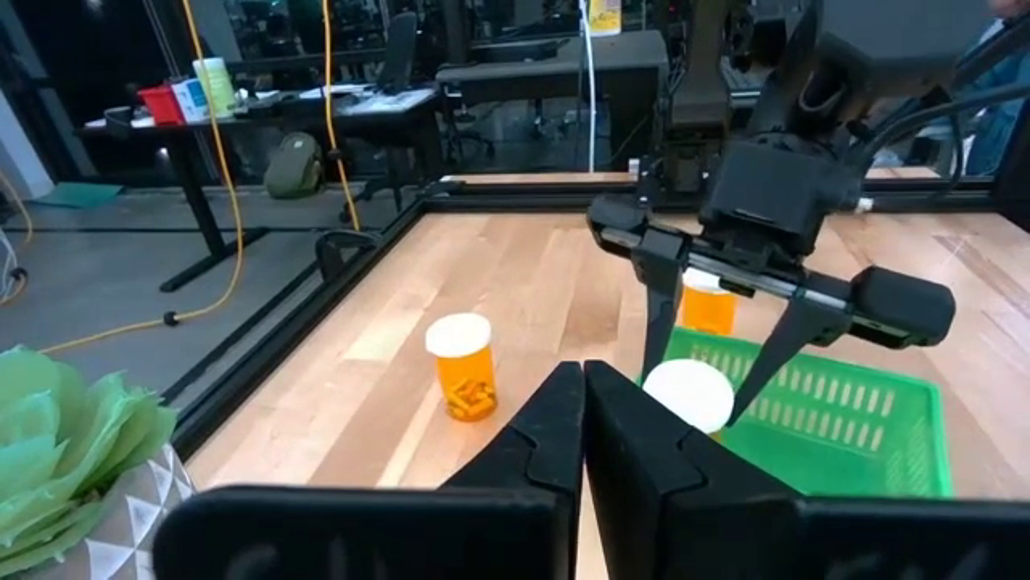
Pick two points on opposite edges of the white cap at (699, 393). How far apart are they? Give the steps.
Actual span: about 4.3 cm
Opposite edges: (660, 365), (730, 416)
Span in pixels = sqrt((730 - 660)^2 + (416 - 365)^2) = 87 px
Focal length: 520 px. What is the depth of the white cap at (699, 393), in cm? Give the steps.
Depth = focal length * actual span / span in pixels = 520 * 4.3 / 87 = 25.7 cm
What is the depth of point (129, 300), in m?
2.434
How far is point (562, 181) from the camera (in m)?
0.773
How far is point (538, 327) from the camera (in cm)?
47.3
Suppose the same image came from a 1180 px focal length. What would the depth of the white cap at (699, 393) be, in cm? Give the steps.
Depth = focal length * actual span / span in pixels = 1180 * 4.3 / 87 = 58.3 cm
